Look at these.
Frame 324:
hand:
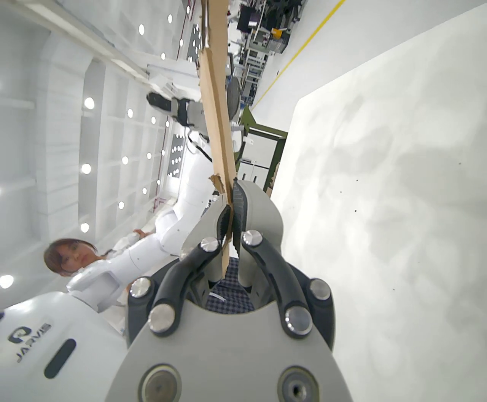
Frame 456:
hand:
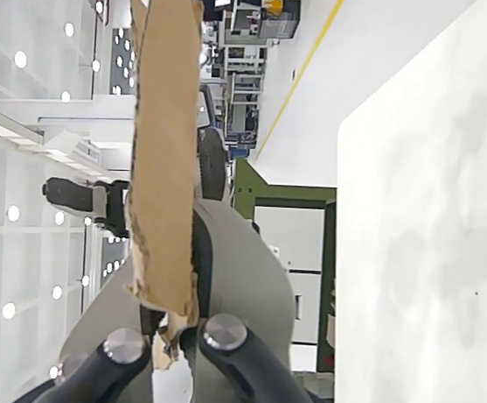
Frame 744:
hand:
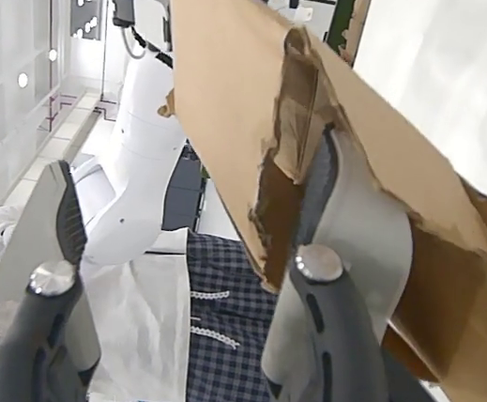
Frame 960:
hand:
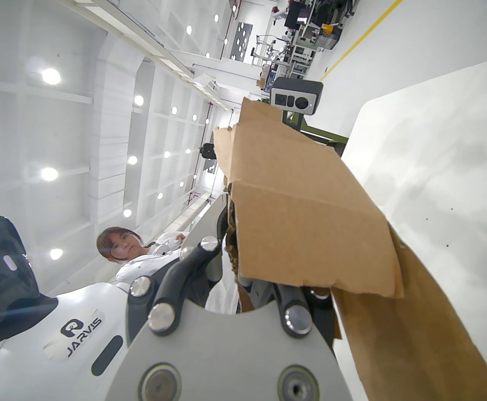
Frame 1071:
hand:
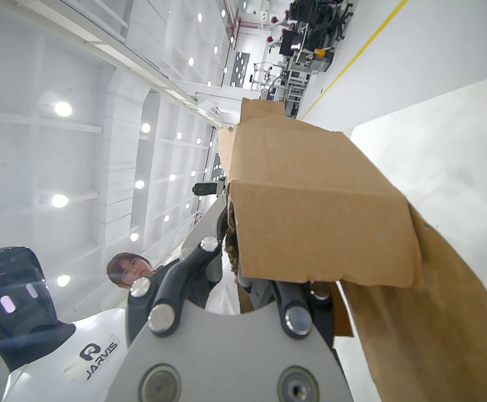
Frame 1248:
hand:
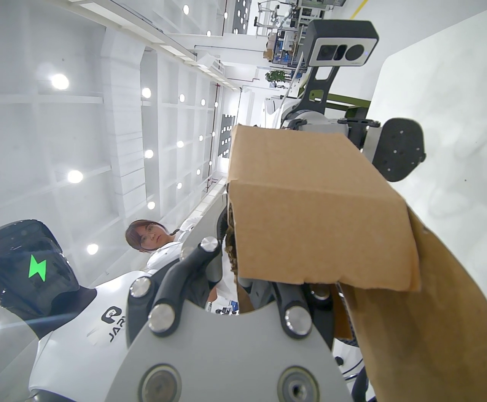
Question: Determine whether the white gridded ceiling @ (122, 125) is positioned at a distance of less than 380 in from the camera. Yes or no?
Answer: yes

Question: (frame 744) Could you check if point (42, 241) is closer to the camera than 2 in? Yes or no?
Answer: no

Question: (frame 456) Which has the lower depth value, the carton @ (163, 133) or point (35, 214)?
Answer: The carton @ (163, 133) is in front.

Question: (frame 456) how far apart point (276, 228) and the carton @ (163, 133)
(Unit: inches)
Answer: roughly 45.9 in

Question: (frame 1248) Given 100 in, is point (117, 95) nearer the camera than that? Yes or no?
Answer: no

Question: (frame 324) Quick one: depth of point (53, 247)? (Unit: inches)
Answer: Roughly 28.0 in from the viewpoint.

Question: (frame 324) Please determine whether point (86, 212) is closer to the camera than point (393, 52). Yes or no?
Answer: no

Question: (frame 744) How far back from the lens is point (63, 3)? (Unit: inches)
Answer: Somewhere near 253.2 in.

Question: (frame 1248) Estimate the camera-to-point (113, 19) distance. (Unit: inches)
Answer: I'd say 115.2 in.

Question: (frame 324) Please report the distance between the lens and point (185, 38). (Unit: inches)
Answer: Close to 219.7 in.

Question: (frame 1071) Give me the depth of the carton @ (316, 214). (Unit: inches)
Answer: 2.7 in.

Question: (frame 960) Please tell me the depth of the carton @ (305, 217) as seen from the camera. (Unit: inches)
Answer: 3.1 in from the camera.

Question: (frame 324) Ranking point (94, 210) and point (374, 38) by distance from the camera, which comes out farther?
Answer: My answer is point (94, 210).

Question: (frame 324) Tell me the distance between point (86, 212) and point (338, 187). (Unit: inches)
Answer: My estimate is 223.9 in.

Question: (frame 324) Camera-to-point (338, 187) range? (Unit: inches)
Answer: 13.5 in from the camera.

